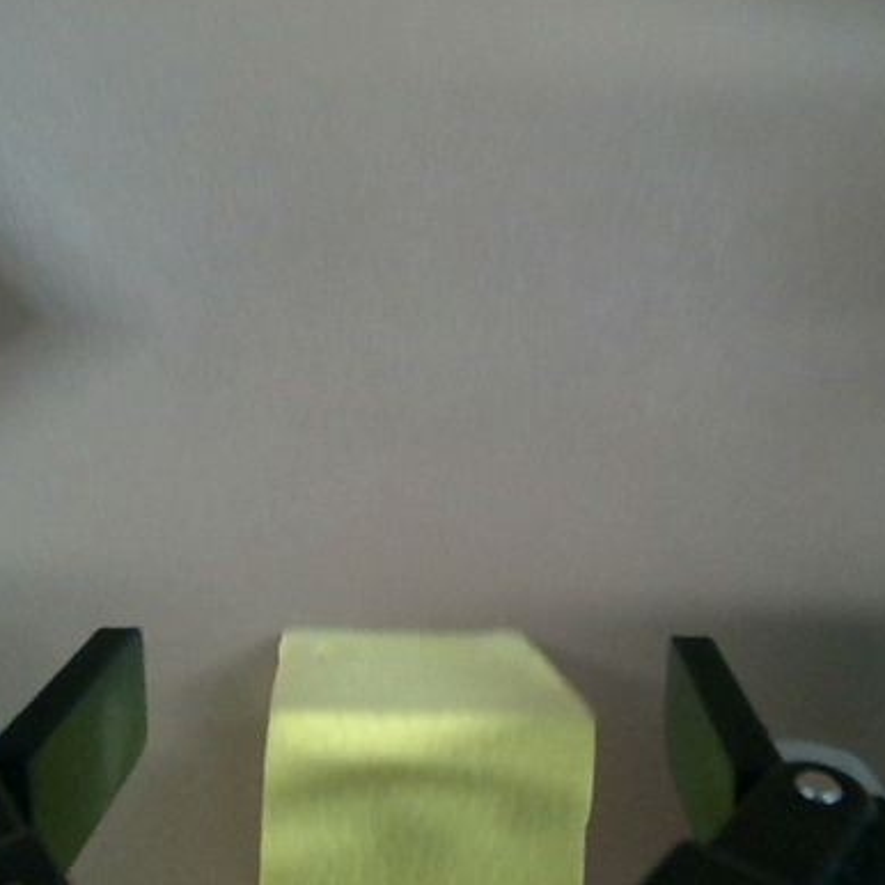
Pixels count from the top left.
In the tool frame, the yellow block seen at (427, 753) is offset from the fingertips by zero centimetres to the right, one centimetre down and one centimetre back.
